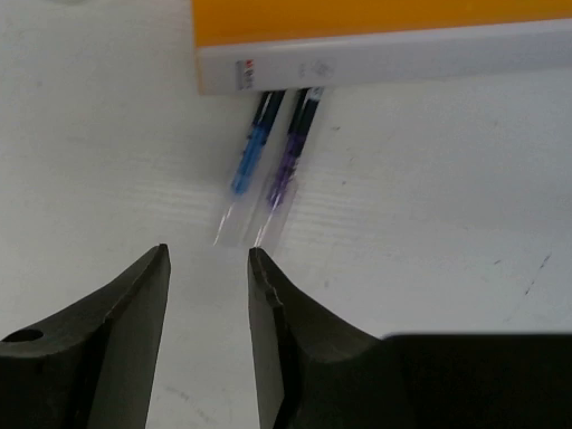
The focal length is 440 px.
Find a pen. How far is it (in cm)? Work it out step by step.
Location: (272, 101)
Edges: (235, 194), (274, 92)
Span in the image = sqrt((274 - 235)^2 + (194 - 92)^2) = 109 px
Actual span: about 5.2 cm
Distance = focal length * actual span / span in the image = 440 * 5.2 / 109 = 21.0 cm
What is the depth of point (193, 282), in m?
0.24
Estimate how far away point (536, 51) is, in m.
0.18
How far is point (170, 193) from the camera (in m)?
0.22
